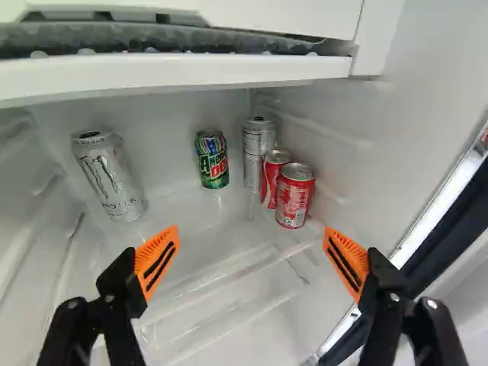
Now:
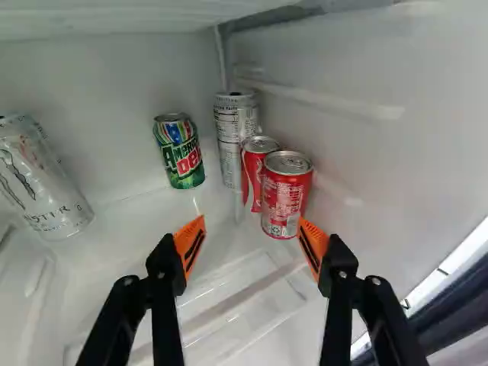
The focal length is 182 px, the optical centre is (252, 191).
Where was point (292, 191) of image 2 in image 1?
[300, 191]
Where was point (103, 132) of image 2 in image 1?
[158, 144]
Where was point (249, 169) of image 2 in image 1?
[268, 175]
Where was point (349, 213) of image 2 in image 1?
[341, 209]
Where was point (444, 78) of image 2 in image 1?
[393, 125]
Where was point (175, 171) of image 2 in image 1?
[208, 175]
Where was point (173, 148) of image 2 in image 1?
[209, 157]
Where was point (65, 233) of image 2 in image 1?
[129, 218]
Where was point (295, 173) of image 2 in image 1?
[303, 179]
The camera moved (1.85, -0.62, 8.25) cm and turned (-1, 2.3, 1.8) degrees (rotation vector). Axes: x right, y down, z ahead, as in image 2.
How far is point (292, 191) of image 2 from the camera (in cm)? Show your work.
Same point in image 1: (300, 191)
Lens distortion: small
With the camera's turn undone = (300, 191) rotated by (1, -2.3, -1.8) degrees = (292, 186)
Disparity in y = 186 - 191 = -5 px, too small to triangulate
Depth ≈ 19.2 cm
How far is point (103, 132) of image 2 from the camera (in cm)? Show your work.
Same point in image 1: (158, 144)
Lens distortion: small
With the camera's turn undone = (158, 144) rotated by (1, -2.3, -1.8) degrees = (147, 143)
Disparity in x = 147 - 103 = 44 px
Pixels from centre = 147 - 252 = -105 px
Depth = (focal length · move right - pixels from centre · move ahead) / disparity = (182 · 1.85 - (-105) · 8.25) / 44 = (336.7 - (-866.25)) / 44 = 1202.95 / 44 = 27.3 cm
